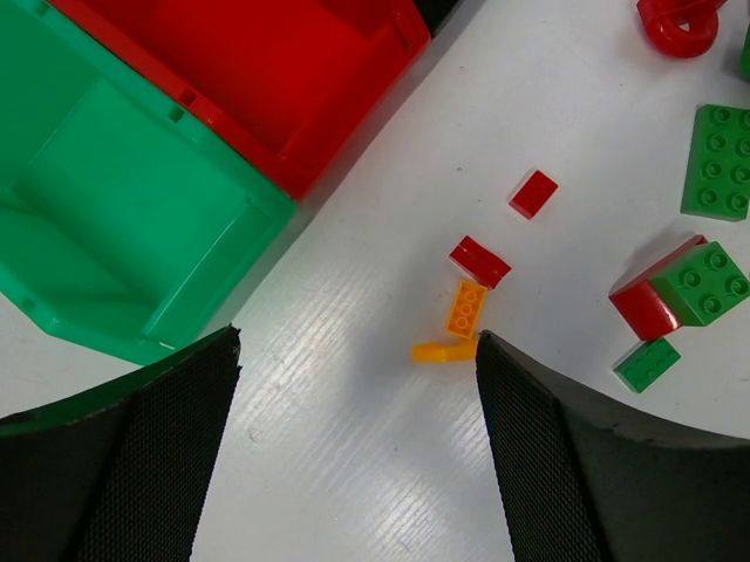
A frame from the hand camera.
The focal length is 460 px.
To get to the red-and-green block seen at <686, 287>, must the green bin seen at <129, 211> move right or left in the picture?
right
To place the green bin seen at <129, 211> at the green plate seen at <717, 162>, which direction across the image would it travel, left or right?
right
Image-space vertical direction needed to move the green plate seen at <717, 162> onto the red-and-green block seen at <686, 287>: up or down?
down
